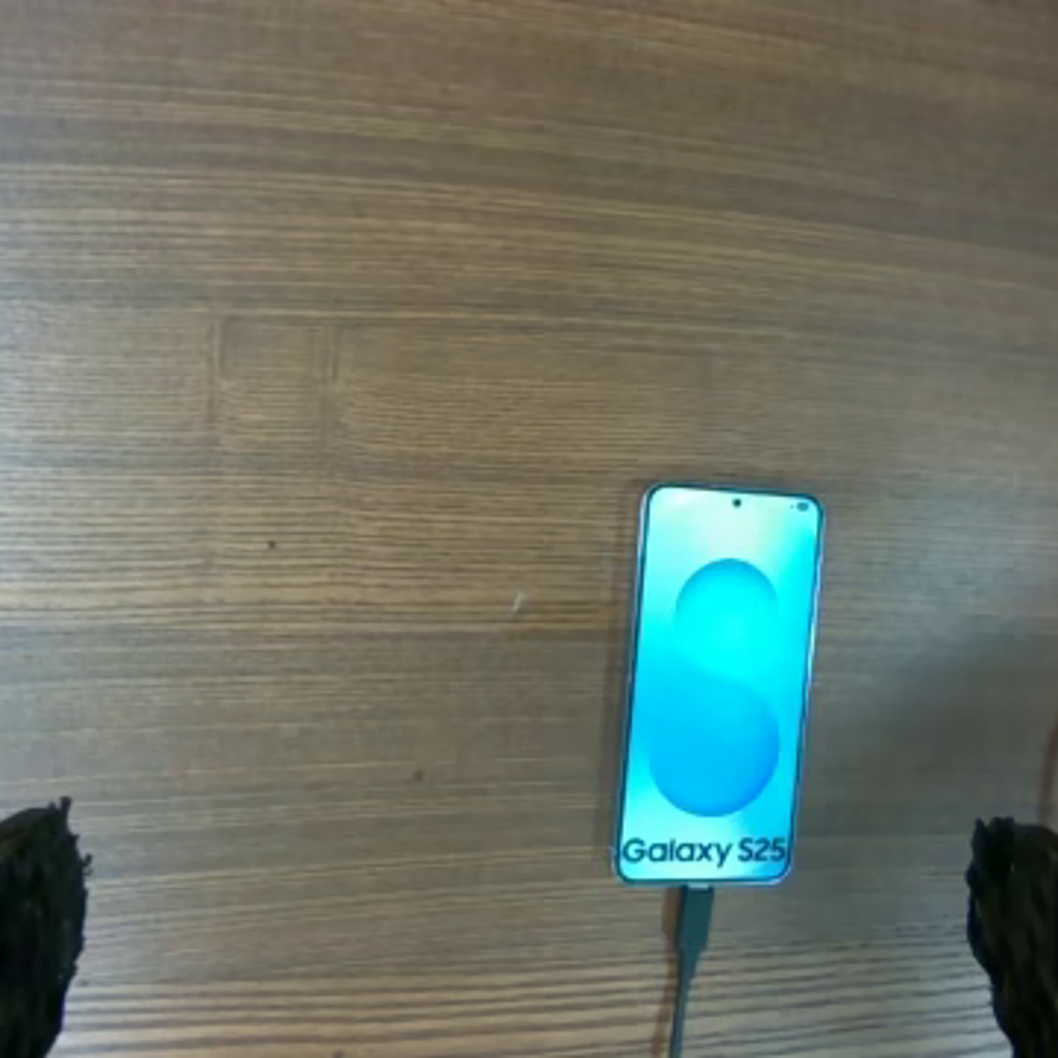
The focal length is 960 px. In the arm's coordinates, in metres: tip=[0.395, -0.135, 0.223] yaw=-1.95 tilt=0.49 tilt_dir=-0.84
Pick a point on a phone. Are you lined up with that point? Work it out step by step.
Phone: pixel (730, 562)
Where the gripper would land: (383, 614)
Offset right in the image ~ 0.124 m
Offset up in the image ~ 0.018 m
Image right, in the arm's axes = (cos(yaw), sin(yaw)) = (cos(-1.95), sin(-1.95)) = (-0.370, -0.929)
Image up, in the arm's axes = (-sin(yaw), cos(yaw)) = (0.929, -0.370)
Move = offset right * image right + offset up * image up = 0.124 * (-0.370, -0.929) + 0.018 * (0.929, -0.370) = (-0.029, -0.122) m
New position = tip + move = (0.395, -0.135) + (-0.029, -0.122) = (0.366, -0.257) m
Distance to move = sqrt((-0.029)**2 + (-0.122)**2) = 0.125 m
Lined up (within 0.02 m)? 0.125 >= 0.02, so no
